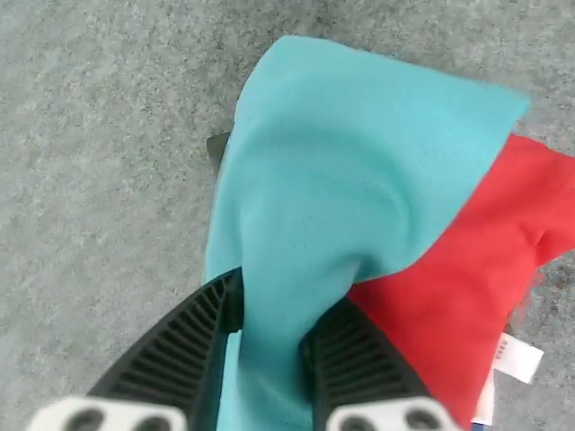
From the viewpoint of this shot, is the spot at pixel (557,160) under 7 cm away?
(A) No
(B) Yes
A
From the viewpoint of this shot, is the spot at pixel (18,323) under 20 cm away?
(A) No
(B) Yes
A
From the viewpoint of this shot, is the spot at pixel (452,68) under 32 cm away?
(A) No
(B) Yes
B
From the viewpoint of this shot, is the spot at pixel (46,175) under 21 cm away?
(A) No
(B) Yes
A
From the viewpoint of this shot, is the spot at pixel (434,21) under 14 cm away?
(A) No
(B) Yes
A
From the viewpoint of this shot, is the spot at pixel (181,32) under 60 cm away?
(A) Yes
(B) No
A
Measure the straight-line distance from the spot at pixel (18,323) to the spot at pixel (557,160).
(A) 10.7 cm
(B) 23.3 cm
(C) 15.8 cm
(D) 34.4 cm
D
